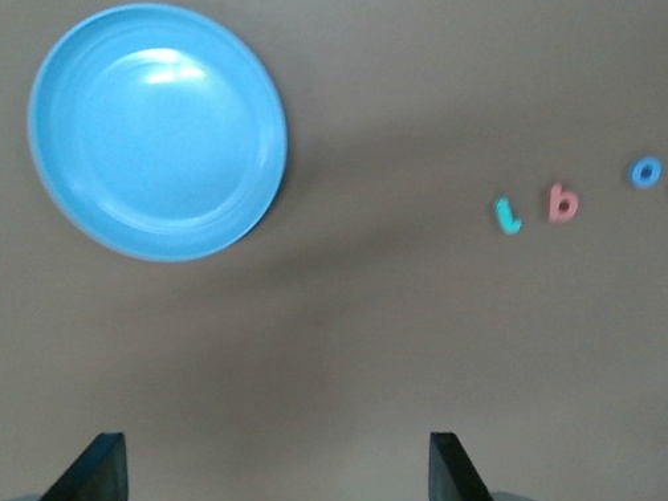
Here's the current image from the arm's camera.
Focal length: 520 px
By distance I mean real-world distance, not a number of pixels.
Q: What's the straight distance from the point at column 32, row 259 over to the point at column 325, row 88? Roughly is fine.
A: 294 millimetres
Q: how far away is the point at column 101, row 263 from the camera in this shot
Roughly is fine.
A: 445 millimetres
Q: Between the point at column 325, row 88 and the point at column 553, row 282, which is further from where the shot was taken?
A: the point at column 553, row 282
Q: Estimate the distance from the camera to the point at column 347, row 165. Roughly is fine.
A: 434 millimetres
